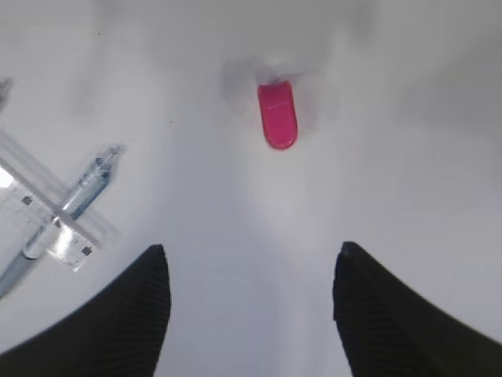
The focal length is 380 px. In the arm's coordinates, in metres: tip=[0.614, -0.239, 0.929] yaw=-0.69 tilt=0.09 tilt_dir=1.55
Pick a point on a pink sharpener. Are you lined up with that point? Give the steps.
Pink sharpener: at (274, 96)
Where the gripper would land: (256, 141)
Error right in the image ≈ 0.010 m
Error up in the image ≈ 0.032 m
Image right, in the arm's axes = (cos(yaw), sin(yaw)) = (cos(-0.69), sin(-0.69)) = (0.771, -0.637)
Image up, in the arm's axes = (-sin(yaw), cos(yaw)) = (0.637, 0.771)
Move = error right × image right + error up × image up = 0.010 × (0.771, -0.637) + 0.032 × (0.637, 0.771) = (0.028, 0.018) m
Target = tip + move = (0.614, -0.239) + (0.028, 0.018) = (0.642, -0.221) m
Distance to move = √(0.028² + 0.018²) = 0.033 m
Lined up (within 0.02 m)? 0.033 ≥ 0.02, so no
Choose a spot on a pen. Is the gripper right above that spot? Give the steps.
Pen: at (96, 177)
Where the gripper would land: (256, 141)
Error right in the image ≈ -0.102 m
Error up in the image ≈ -0.022 m
Image right, in the arm's axes = (cos(yaw), sin(yaw)) = (cos(-0.69), sin(-0.69)) = (0.771, -0.637)
Image up, in the arm's axes = (-sin(yaw), cos(yaw)) = (0.637, 0.771)
Move = error right × image right + error up × image up = -0.102 × (0.771, -0.637) + (-0.022) × (0.637, 0.771) = (-0.093, 0.048) m
Target = tip + move = (0.614, -0.239) + (-0.093, 0.048) = (0.521, -0.191) m
Distance to move = √((-0.093)² + 0.048²) = 0.105 m
Lined up (within 0.02 m)? 0.105 ≥ 0.02, so no
